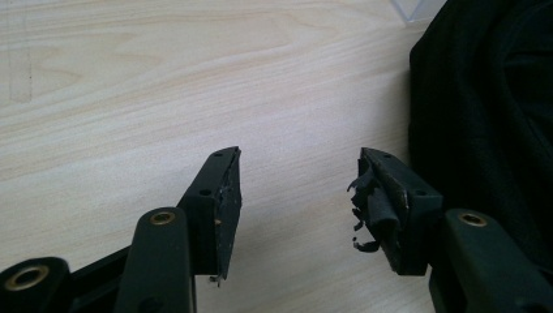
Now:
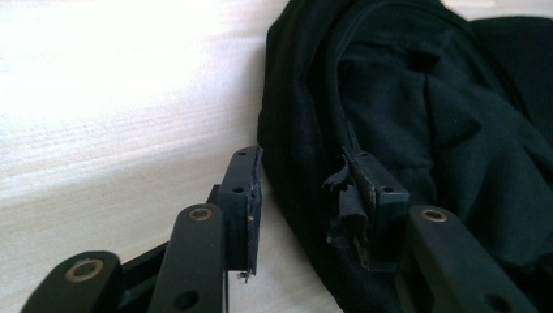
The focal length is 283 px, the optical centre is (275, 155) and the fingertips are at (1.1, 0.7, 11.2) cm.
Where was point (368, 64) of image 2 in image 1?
[542, 63]
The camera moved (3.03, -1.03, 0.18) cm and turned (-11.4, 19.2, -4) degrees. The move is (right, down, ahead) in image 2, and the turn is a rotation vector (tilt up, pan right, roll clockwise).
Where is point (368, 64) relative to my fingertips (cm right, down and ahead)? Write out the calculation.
Match in image 1: (542, 63)
Lens distortion: small
With the camera's turn undone = (542, 63) rotated by (11.4, -19.2, 4) degrees = (419, 37)
Shift in x = 419 - 368 = 51 px
Pixels from centre = 419 - 275 = 144 px
Depth = (focal length · move right - pixels from centre · move ahead) / shift = (283 · 3.03 - 144 · 0.18) / 51 = (857.49 - 25.92) / 51 = 831.57 / 51 = 16.3 cm
Right of the camera = (x - centre x) · depth / focal length = (368 - 275) · 16.3 / 283 = 5.4 cm
Down from the camera = (y - centre y) · depth / focal length = (64 - 155) · 16.3 / 283 = -5.2 cm
Offset = (right, down, depth) - fingertips = (5.4, -5.2, 16.3) - (1.1, 0.7, 11.2) = (4.3, -5.9, 5.1) cm
Would closing now pinch that exact spot? no
